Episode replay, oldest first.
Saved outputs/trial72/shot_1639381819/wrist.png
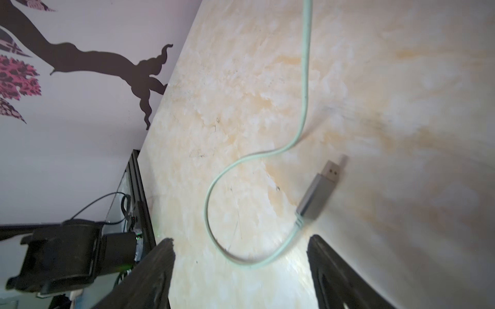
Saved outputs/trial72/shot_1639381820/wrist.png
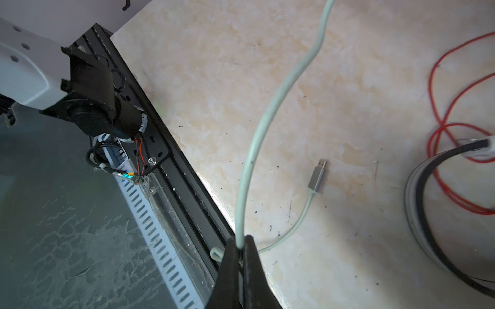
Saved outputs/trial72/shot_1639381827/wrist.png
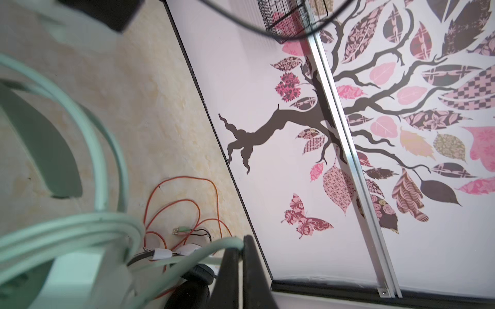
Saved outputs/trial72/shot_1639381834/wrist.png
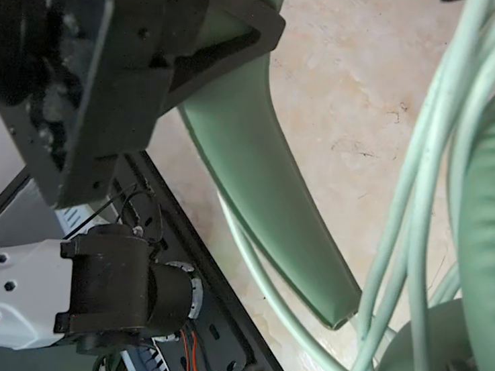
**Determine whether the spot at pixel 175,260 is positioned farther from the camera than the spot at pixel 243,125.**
Yes

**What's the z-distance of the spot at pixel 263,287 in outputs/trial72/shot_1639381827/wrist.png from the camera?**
About 6.1 centimetres

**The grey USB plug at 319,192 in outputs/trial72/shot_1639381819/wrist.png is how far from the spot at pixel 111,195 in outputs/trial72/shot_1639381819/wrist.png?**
About 69.4 centimetres

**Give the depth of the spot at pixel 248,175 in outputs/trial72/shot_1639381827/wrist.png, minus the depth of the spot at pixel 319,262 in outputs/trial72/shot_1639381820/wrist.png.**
46.9 centimetres

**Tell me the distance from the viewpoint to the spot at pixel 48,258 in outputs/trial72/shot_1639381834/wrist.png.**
About 36.6 centimetres

